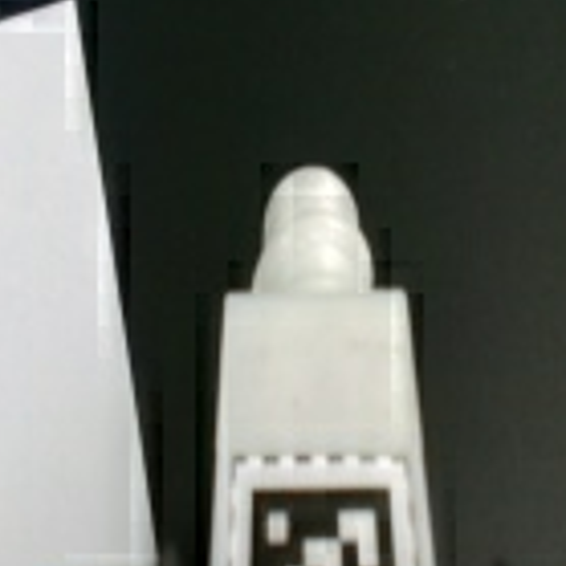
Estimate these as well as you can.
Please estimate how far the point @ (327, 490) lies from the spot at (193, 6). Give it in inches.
5.4 inches
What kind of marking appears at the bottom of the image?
It is a black-and-white pattern of square blocks, resembling a fiducial marker.
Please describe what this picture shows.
A pale object with a rounded tip and a black-and-white square-patterned marker is seen against a dark surface, with a flat white area along the left side.
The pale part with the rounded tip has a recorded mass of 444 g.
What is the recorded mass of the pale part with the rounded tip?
444 g
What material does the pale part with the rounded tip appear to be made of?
It appears to be plastic.
